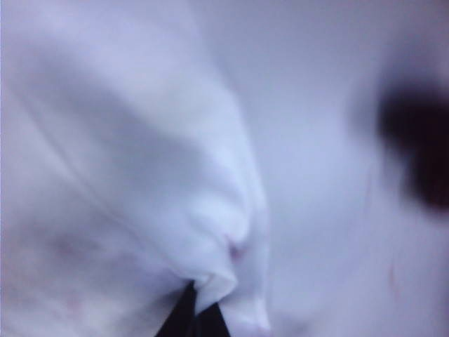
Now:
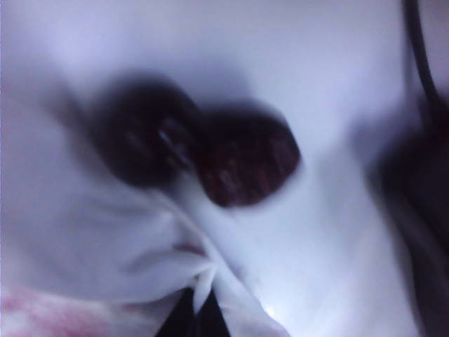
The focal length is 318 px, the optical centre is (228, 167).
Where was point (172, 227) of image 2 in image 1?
[362, 204]
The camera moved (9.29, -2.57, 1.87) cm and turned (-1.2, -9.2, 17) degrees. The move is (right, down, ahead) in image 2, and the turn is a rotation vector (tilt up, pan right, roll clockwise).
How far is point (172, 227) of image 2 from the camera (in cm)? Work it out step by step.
Match in image 1: (362, 204)
Lens distortion: small
Without the rotation = (362, 204) rotated by (1.2, 9.2, -17) degrees = (431, 148)
Parallax in x = 431 - 172 = 259 px
Pixels from centre = 431 - 228 = 203 px
Depth = (focal length · move right - pixels from centre · move ahead) / parallax = (318 · 9.29 - 203 · 1.87) / 259 = (2954.22 - 379.61) / 259 = 2574.61 / 259 = 9.9 cm
